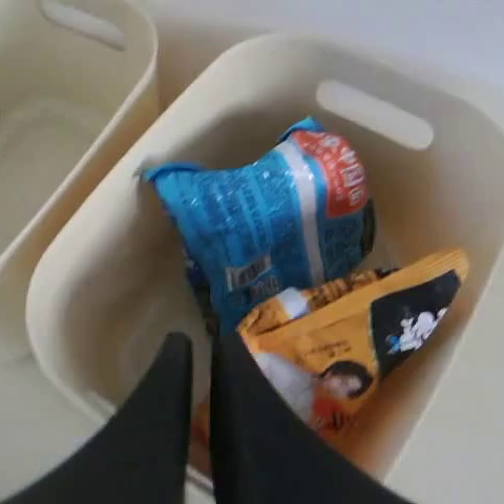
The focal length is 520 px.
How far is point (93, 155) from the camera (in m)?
0.271
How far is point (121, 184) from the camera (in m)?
0.271
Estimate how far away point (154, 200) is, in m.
0.304
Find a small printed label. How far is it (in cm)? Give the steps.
Position in the image: (330, 149)
Opposite edges: (319, 133), (354, 211)
Apparent size = √((354 - 319)² + (211 - 133)²) = 85 px
True size ≈ 5.0 cm
Depth = focal length × true size / apparent size = 520 × 5.0 / 85 = 30.6 cm
